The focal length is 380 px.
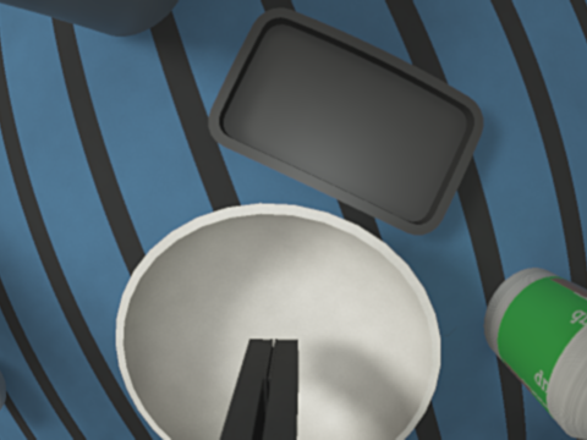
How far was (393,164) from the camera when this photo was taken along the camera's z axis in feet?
0.47

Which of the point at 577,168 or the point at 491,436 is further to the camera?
the point at 491,436

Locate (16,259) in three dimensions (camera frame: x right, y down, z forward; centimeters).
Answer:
(-14.6, 2.1, 16.3)

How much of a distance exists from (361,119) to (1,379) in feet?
0.79

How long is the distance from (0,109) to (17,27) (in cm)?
4.5

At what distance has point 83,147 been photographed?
0.15 meters

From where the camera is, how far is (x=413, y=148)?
5.61 inches

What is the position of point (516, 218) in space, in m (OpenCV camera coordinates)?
(0.098, -0.001, 0.147)

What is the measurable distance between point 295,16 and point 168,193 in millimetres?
88

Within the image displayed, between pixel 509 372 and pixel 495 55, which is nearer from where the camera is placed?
pixel 495 55

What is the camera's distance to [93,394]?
17.1cm

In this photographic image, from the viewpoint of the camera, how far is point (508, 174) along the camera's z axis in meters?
0.14

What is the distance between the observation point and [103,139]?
151 mm

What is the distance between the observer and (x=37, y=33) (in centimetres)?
14.5

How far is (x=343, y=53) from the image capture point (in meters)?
0.14

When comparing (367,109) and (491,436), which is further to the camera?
(491,436)

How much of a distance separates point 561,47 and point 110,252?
0.23m
